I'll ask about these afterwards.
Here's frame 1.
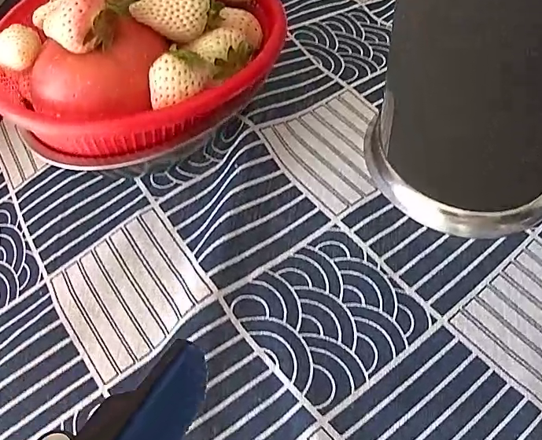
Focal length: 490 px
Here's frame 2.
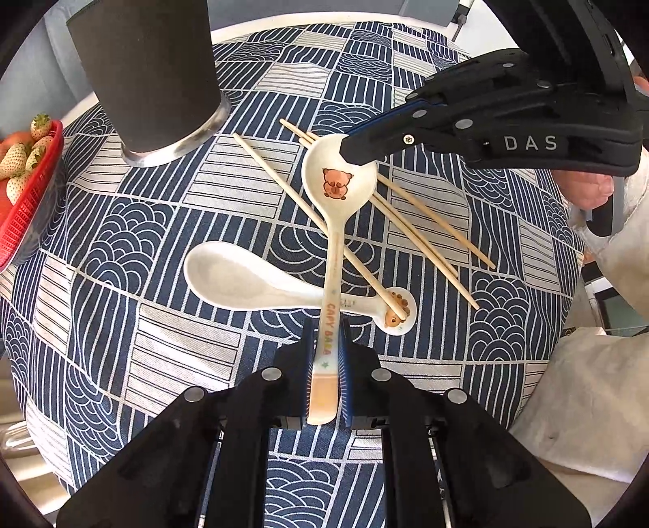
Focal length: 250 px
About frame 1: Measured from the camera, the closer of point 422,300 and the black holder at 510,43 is the black holder at 510,43.
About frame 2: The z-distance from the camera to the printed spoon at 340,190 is 135mm.
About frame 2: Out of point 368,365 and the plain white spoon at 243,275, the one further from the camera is the plain white spoon at 243,275.
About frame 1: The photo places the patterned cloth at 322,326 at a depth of 217mm.
